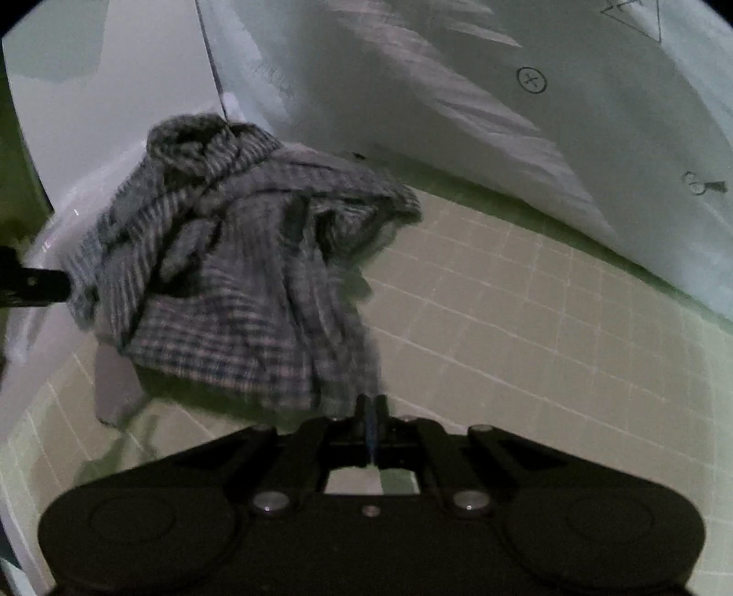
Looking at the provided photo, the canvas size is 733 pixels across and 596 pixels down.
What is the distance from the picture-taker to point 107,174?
414 millimetres

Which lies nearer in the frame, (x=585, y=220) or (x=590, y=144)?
(x=590, y=144)

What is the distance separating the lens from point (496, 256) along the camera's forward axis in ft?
1.043

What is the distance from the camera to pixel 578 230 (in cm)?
35.0

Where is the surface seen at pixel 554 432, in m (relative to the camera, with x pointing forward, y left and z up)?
(0.198, -0.125, -0.079)

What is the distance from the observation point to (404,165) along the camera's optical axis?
424mm

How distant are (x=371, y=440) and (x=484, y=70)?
358 millimetres

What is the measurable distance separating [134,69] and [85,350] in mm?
520

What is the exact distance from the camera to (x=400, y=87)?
335 mm

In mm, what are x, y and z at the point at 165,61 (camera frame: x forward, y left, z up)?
(417, 387, 483)

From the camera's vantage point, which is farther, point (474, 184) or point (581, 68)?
point (474, 184)

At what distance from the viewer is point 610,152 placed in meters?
0.257

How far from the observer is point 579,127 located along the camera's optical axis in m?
0.259

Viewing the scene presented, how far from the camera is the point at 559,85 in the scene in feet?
0.773

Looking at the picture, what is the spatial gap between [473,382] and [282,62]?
0.499 m

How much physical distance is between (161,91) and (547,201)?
26.42 inches

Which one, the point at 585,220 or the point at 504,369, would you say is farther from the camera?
the point at 585,220

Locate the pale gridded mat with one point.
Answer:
[526, 344]
